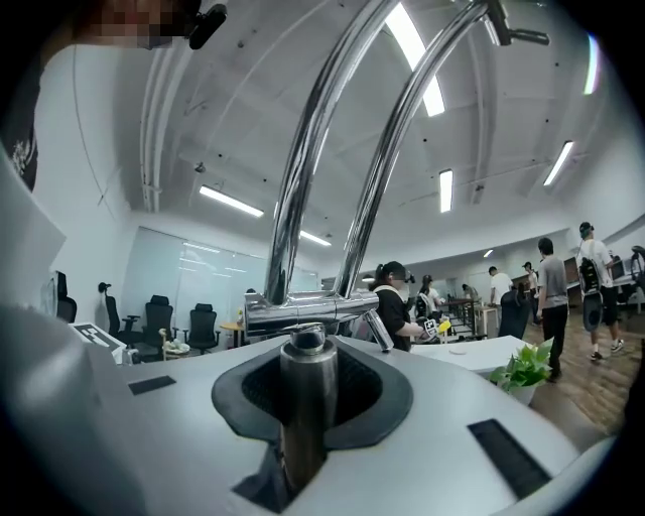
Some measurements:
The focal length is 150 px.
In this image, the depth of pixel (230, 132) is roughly 176.5 cm.
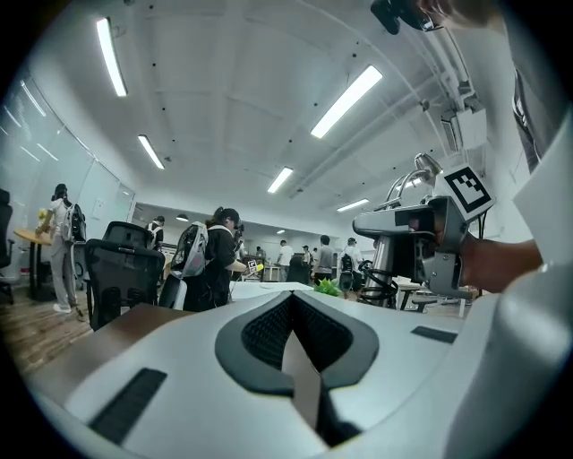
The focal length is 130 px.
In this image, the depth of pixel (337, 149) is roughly 272.9 cm.
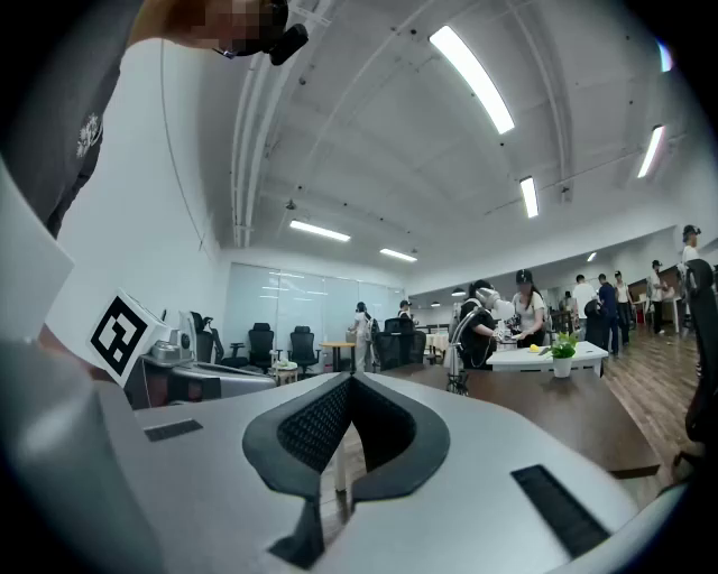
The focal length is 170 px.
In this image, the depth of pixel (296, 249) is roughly 375.5 cm.
